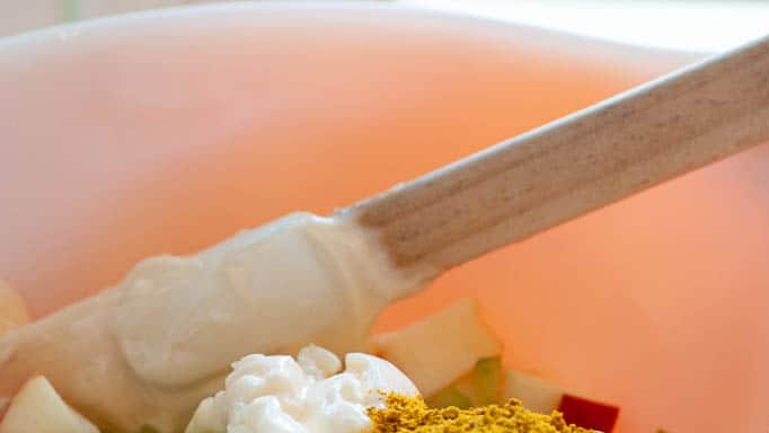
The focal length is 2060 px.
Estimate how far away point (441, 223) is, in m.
0.431
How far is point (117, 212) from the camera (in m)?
0.476
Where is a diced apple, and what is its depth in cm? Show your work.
Position in the image: (440, 345)
Edges: (390, 361), (491, 329)
Size in pixels = √((491 - 390)² + (361 - 329)²) = 106 px
Real size ≈ 2.4 cm
Depth = focal length × real size / size in pixels = 2060 × 2.4 / 106 = 46.6 cm
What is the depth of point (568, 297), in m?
0.477
